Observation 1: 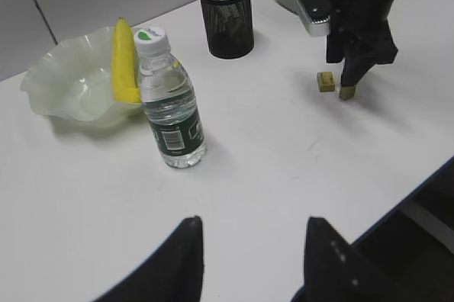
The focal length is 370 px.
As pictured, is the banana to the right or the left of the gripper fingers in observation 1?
left
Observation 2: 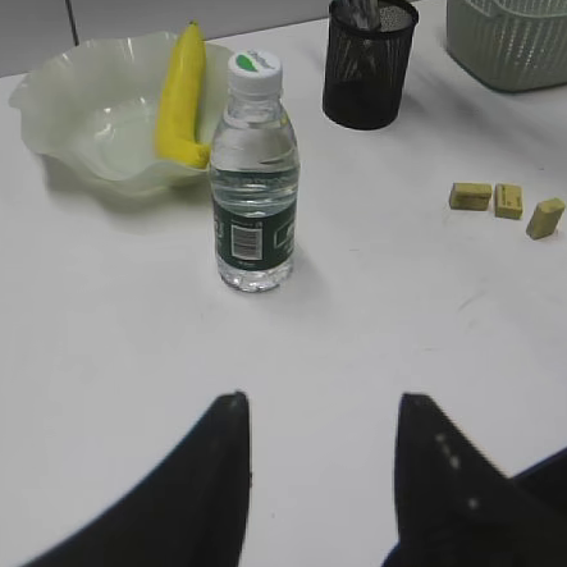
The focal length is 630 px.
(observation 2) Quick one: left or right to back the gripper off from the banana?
right
